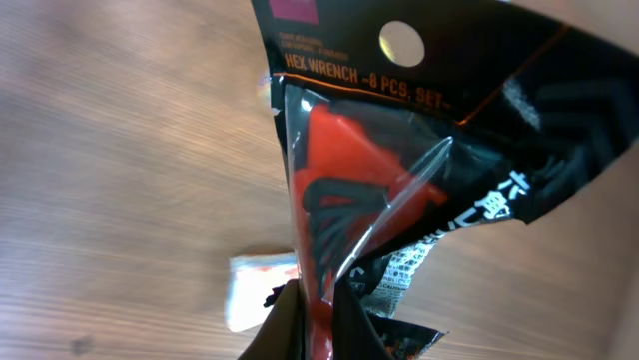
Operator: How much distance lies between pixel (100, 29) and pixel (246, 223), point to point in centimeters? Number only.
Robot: 17.6
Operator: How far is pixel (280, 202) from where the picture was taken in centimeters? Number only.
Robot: 29.4
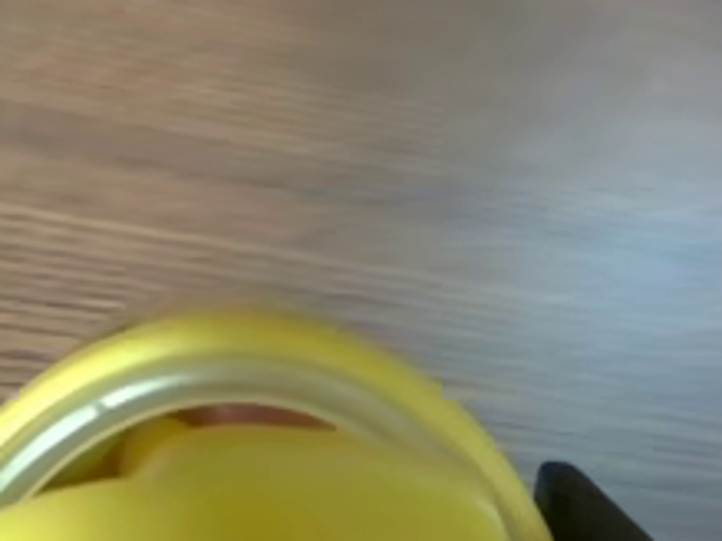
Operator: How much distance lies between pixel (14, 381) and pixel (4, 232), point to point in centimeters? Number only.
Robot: 3.1
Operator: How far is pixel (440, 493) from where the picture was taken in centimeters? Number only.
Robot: 7.2
